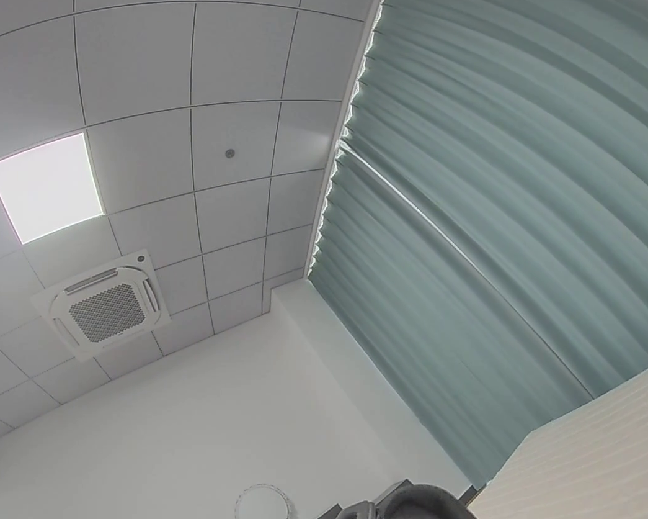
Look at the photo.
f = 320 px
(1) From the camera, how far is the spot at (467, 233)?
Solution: 189.0 cm.
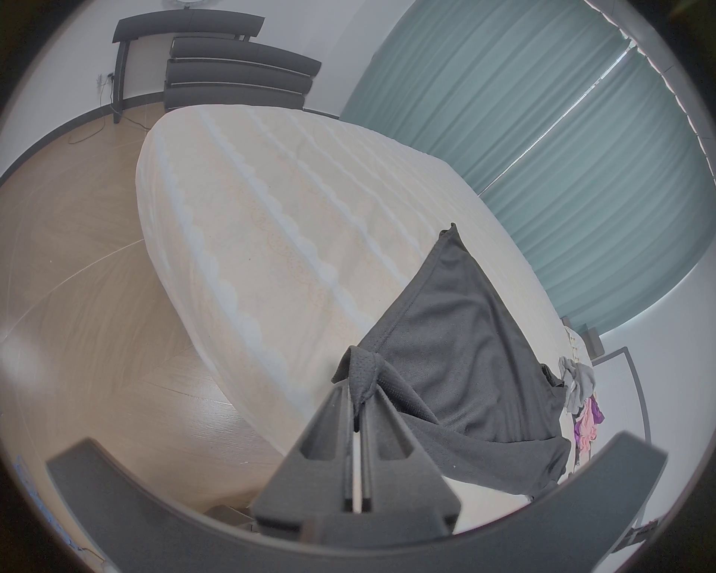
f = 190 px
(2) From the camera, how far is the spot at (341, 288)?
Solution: 16.3 cm.
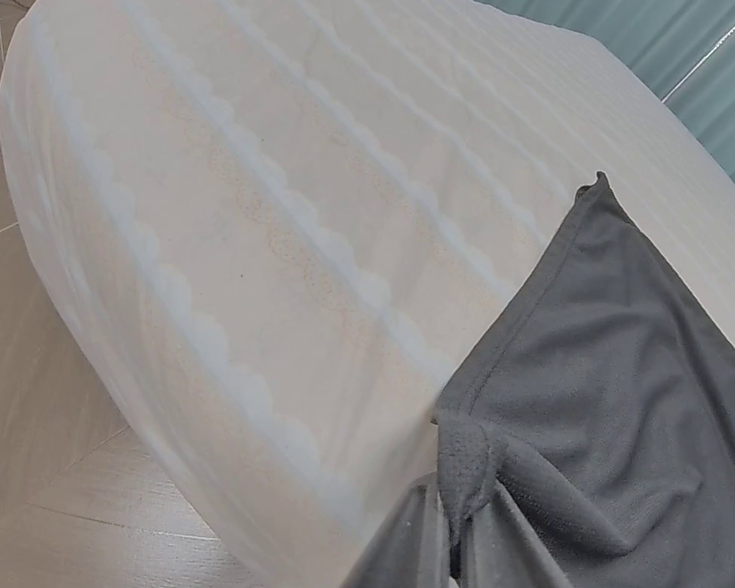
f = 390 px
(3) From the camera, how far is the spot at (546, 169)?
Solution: 32.9 cm.
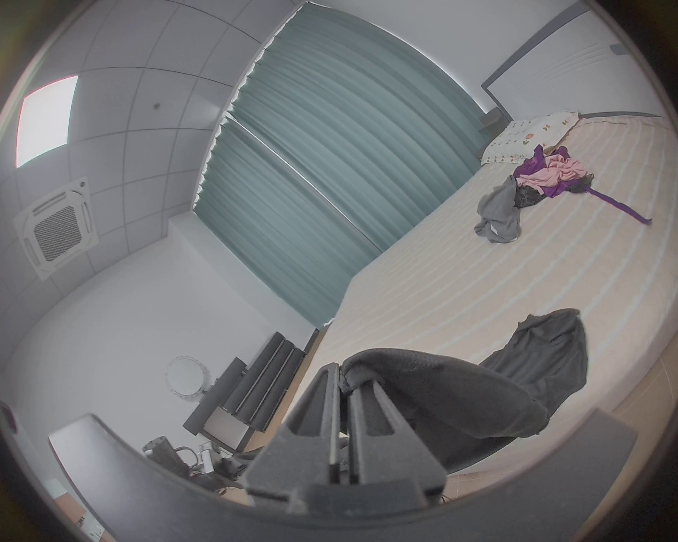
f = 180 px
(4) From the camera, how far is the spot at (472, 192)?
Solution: 91.8 cm.
